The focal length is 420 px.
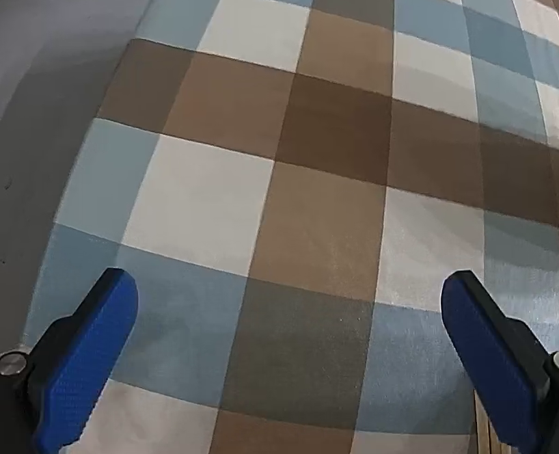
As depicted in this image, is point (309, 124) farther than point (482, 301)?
Yes

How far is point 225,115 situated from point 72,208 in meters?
0.095

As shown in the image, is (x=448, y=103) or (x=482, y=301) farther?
(x=448, y=103)

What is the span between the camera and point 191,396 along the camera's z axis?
172 millimetres

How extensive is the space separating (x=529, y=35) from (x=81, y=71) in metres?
0.643

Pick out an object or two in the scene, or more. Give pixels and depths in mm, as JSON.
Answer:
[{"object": "checked cloth", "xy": [288, 109], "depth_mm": 227}]

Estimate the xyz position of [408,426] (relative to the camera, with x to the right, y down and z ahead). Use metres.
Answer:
(0.060, 0.096, 0.177)

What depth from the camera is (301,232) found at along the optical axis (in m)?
0.204

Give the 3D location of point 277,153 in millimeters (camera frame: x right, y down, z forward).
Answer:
(-1, -38, 217)

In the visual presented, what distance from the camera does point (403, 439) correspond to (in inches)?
6.88

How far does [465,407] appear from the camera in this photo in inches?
7.20

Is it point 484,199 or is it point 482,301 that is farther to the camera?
point 484,199

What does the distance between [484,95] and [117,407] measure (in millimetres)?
284

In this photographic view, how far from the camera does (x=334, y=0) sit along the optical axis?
0.265 metres

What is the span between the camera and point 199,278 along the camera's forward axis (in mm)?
190

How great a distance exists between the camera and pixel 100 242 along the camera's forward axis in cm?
18.9

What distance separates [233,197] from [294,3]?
151 mm

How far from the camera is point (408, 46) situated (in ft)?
0.850
